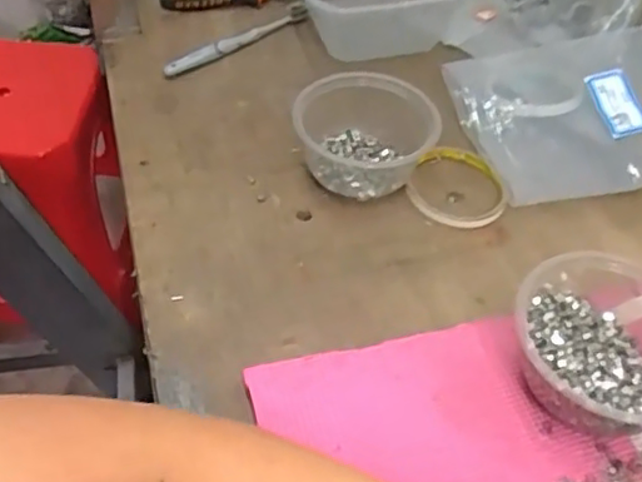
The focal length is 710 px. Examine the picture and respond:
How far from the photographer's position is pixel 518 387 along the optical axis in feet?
1.563

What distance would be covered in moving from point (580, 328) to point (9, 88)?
2.953 feet

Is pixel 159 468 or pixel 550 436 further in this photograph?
pixel 550 436

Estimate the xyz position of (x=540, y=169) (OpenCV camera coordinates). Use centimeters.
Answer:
(18.0, -6.0, 61.0)

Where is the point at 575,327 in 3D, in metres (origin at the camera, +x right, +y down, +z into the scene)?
(0.156, 0.053, 0.462)

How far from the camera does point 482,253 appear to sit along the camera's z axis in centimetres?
56.3

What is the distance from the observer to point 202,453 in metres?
0.322

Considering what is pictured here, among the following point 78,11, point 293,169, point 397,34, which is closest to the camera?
point 293,169

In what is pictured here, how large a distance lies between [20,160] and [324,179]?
57.3 centimetres

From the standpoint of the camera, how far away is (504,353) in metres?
0.489

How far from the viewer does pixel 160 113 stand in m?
0.654

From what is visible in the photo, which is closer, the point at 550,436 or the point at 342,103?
the point at 550,436

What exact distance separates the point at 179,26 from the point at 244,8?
7.5cm

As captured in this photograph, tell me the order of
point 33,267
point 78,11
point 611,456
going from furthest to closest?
point 78,11
point 33,267
point 611,456

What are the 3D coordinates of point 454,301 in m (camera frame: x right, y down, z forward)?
(0.096, 0.043, 0.535)

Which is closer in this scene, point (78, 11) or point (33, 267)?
point (33, 267)

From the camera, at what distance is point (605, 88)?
25.27 inches

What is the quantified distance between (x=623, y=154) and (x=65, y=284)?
0.660 m

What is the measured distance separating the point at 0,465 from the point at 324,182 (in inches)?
14.56

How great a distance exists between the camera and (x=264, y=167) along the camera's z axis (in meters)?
0.614

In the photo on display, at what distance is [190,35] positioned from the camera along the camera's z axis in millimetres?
710

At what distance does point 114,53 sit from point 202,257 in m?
0.277

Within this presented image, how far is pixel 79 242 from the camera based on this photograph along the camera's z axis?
1109 mm
